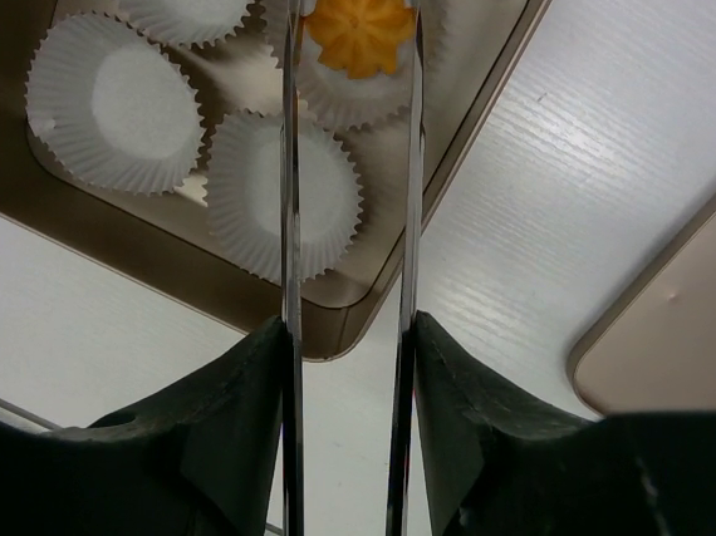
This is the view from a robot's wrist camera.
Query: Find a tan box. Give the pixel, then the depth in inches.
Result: <466, 144>, 6.8 in
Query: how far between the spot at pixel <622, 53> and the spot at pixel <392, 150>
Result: roughly 4.2 in
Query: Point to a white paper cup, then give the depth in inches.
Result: <341, 93>, 8.5 in
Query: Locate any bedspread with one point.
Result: can't see any bedspread
